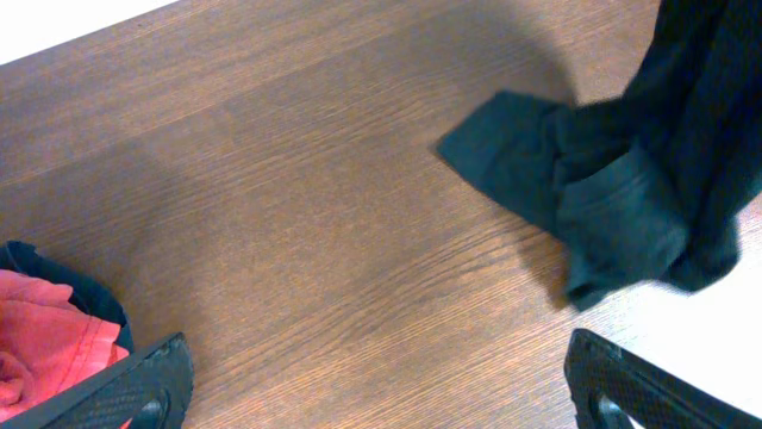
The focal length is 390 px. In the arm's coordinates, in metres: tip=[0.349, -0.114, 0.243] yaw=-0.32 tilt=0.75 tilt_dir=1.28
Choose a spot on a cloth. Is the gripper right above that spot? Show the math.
Cloth: at (56, 340)
Where the gripper would land: (388, 339)
Error right in the image ≈ -0.211 m
Error up in the image ≈ -0.002 m
Image right, in the arm's axes = (cos(yaw), sin(yaw)) = (cos(-0.32), sin(-0.32)) = (0.949, -0.315)
Image up, in the arm's axes = (-sin(yaw), cos(yaw)) = (0.315, 0.949)
Move = error right × image right + error up × image up = -0.211 × (0.949, -0.315) + (-0.002) × (0.315, 0.949) = (-0.201, 0.065) m
Goal = tip + move = (0.349, -0.114) + (-0.201, 0.065) = (0.148, -0.049) m
Distance to move = √((-0.201)² + 0.065²) = 0.211 m
Lined up (within 0.02 m)? 0.211 ≥ 0.02, so no
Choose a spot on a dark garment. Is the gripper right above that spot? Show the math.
Dark garment: at (628, 172)
Where the gripper would land: (388, 339)
Error right in the image ≈ 0.196 m
Error up in the image ≈ 0.132 m
Image right, in the arm's axes = (cos(yaw), sin(yaw)) = (cos(-0.32), sin(-0.32)) = (0.949, -0.315)
Image up, in the arm's axes = (-sin(yaw), cos(yaw)) = (0.315, 0.949)
Move = error right × image right + error up × image up = 0.196 × (0.949, -0.315) + 0.132 × (0.315, 0.949) = (0.228, 0.064) m
Goal = tip + move = (0.349, -0.114) + (0.228, 0.064) = (0.577, -0.050) m
Distance to move = √(0.228² + 0.064²) = 0.237 m
Lined up (within 0.02 m)? 0.237 ≥ 0.02, so no
